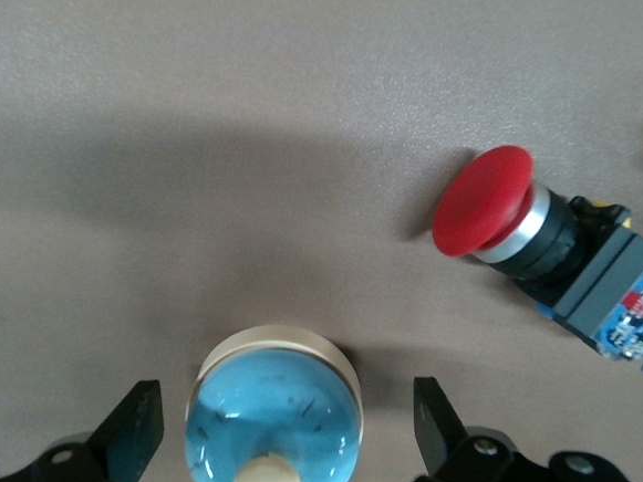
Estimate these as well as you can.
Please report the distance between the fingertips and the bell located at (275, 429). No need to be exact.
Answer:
4 cm away.
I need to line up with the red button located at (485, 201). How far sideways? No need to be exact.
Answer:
For the red button located at (485, 201): 6 cm to the right.
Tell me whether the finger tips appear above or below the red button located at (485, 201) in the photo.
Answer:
In the photo, the finger tips are below the red button located at (485, 201).
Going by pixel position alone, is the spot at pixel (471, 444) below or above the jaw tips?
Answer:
The spot at pixel (471, 444) appears below the jaw tips in the photo.
